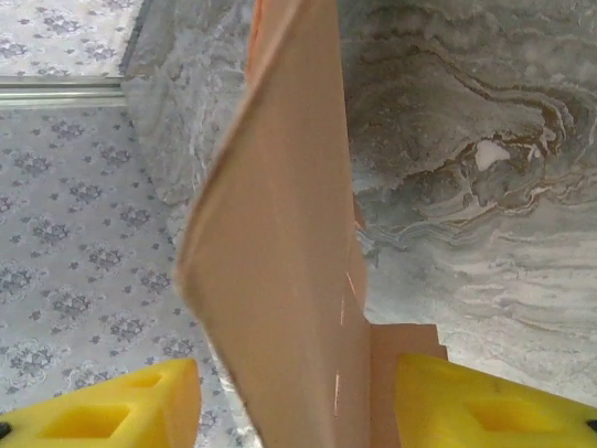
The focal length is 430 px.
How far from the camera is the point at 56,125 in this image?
0.707 meters

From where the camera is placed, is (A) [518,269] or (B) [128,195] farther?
(B) [128,195]

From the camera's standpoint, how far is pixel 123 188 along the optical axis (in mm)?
731

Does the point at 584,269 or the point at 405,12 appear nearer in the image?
the point at 584,269

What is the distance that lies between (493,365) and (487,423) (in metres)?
0.259

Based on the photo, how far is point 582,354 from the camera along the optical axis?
0.841 feet

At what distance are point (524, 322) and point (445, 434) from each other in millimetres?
247

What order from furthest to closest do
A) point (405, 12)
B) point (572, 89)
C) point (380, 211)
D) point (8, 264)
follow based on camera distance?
point (8, 264)
point (380, 211)
point (405, 12)
point (572, 89)

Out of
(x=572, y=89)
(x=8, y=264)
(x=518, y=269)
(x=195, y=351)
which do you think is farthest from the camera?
(x=195, y=351)

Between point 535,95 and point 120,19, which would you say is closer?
point 535,95

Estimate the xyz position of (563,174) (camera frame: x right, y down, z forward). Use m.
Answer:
(0.150, -0.028, 0.244)

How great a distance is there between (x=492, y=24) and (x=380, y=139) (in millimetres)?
111

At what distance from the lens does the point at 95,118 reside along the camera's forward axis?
2.455 ft

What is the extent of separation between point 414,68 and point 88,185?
23.12 inches

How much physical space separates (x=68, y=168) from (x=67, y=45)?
19.0 cm

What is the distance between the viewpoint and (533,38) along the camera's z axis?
0.240 metres

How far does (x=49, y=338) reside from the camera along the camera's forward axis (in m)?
0.597

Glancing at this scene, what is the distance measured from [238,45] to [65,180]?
1.333ft

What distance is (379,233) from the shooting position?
357 mm

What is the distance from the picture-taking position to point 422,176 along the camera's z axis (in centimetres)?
31.5

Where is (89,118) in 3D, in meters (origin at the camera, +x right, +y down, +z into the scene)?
(-0.366, -0.185, 0.743)

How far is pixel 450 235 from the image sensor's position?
12.10 inches

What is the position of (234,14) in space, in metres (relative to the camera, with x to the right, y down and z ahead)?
(-0.068, -0.221, 0.447)
